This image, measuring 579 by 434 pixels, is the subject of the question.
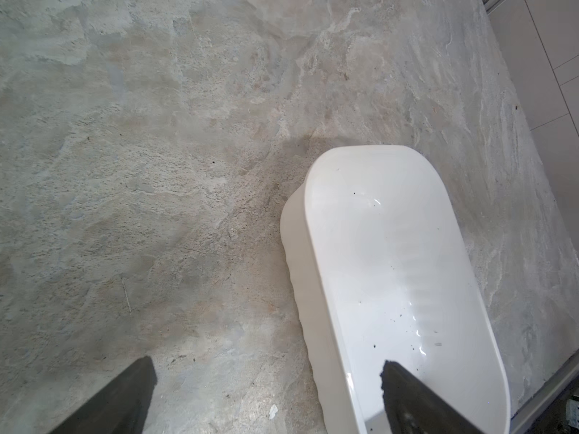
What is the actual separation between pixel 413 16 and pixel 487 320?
0.464 m

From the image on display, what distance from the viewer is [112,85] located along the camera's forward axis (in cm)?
18.3

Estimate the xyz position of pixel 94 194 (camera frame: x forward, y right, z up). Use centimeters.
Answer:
(16.3, -13.8, 1.5)

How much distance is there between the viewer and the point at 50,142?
0.156 metres

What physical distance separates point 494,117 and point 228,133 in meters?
0.559

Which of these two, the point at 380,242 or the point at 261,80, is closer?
the point at 261,80

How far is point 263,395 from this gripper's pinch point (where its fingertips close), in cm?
12.6

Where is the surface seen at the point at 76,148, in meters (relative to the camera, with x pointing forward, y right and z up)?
(0.163, -0.151, 0.045)

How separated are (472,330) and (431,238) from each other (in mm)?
88

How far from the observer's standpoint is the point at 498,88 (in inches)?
21.87

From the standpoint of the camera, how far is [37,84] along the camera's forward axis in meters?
0.159

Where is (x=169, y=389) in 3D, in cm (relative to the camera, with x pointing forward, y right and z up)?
(16.1, -8.3, -11.2)

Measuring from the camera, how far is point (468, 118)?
1.509ft

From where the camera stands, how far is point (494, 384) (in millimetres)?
229

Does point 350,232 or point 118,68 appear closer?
point 118,68

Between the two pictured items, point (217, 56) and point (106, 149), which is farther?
point (217, 56)

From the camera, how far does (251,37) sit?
0.258 metres

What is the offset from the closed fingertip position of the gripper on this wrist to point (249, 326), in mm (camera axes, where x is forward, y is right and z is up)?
(101, -27, -32)

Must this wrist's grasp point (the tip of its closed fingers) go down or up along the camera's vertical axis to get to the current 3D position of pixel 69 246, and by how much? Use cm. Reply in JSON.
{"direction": "up", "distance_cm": 3.4}

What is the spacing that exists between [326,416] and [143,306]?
0.163 metres

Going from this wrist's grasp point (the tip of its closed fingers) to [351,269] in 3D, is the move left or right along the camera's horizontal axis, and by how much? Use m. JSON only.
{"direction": "right", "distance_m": 0.069}

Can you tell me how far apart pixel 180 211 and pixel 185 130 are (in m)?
0.068

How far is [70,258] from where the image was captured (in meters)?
0.150

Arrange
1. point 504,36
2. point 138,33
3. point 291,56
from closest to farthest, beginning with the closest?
point 138,33
point 291,56
point 504,36

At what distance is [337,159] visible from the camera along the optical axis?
19.0 centimetres

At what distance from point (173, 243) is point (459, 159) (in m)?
0.450

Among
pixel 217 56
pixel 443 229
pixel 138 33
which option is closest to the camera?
pixel 138 33
